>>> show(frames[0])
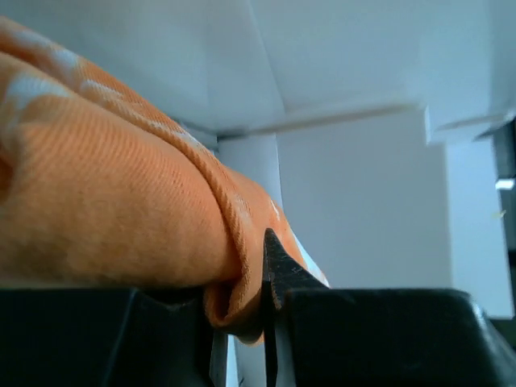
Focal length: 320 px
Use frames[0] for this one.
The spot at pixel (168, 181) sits 0.075m from the camera.
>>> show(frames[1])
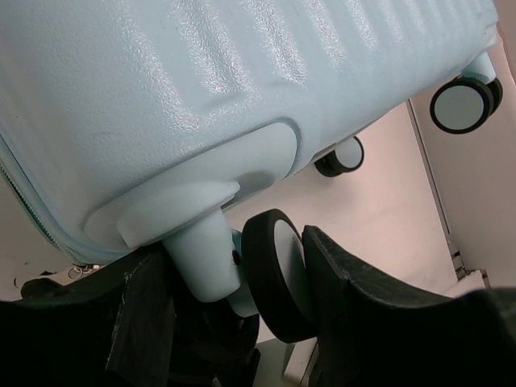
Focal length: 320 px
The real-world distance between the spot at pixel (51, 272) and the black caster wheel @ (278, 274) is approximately 0.239m.
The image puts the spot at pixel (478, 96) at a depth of 0.301m.
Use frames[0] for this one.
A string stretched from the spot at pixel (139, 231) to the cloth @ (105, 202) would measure 0.009m.
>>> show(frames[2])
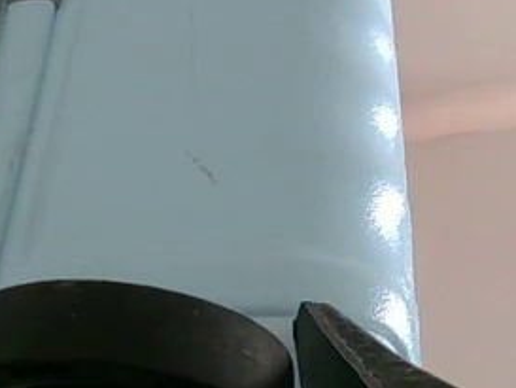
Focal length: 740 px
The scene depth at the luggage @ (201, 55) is 0.198m.
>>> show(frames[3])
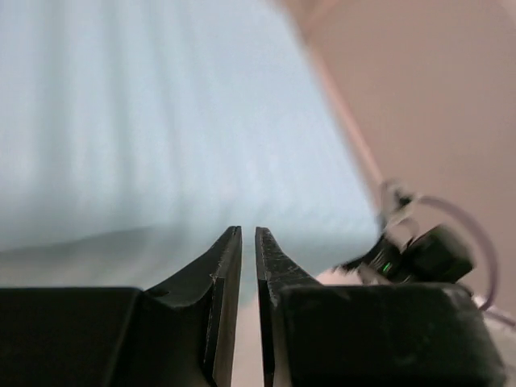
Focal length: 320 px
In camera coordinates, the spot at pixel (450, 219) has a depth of 0.768m.
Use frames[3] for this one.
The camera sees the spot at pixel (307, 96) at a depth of 0.370m.
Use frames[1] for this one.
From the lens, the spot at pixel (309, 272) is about 0.129m away.
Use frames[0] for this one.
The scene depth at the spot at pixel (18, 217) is 0.060m.
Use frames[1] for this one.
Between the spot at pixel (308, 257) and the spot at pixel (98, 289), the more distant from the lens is the spot at pixel (308, 257).
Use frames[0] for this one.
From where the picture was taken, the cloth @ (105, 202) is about 0.066m away.
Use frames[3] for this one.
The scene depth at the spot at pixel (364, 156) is 0.884m.
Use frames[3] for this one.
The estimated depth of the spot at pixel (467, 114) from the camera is 0.724m.
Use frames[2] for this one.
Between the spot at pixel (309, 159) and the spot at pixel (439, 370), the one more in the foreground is the spot at pixel (309, 159).
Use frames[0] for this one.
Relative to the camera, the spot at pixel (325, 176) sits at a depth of 0.829m.
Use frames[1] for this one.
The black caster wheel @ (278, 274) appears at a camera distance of 0.121m.
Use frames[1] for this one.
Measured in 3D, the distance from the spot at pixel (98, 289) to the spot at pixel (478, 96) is 0.357m.
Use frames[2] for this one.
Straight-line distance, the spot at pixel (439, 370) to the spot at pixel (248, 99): 0.826m.
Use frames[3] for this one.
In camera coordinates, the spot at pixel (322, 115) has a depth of 0.373m.
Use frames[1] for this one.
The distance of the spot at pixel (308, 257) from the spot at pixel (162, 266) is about 0.057m.
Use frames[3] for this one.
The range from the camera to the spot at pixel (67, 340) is 0.030m.
